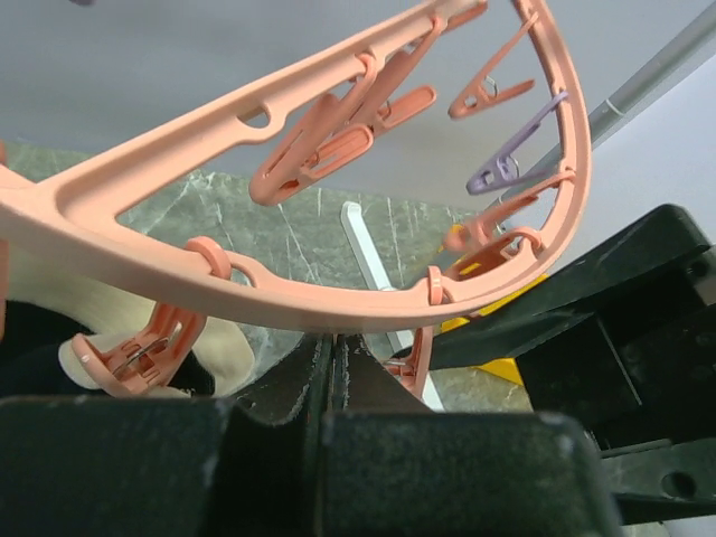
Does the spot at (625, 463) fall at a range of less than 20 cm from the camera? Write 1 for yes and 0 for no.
1
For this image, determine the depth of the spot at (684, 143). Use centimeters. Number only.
77.2
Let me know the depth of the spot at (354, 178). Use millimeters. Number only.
745
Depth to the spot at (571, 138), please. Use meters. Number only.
0.193
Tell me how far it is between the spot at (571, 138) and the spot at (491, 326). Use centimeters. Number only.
9.3
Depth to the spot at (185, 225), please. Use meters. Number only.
0.548
